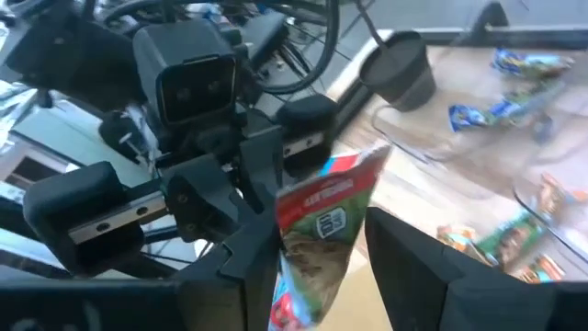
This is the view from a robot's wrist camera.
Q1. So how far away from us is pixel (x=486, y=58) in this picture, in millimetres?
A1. The depth is 500 mm.

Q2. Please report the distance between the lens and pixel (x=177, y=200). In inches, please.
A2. Close to 6.4 in.

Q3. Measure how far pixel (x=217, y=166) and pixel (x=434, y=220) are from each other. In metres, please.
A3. I'd say 0.340 m.

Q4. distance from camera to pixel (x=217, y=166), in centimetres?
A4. Somewhere near 16.7 cm.

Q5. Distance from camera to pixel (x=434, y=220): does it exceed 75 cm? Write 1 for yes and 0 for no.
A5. 0

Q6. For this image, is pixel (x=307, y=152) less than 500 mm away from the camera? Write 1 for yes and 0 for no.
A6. 1

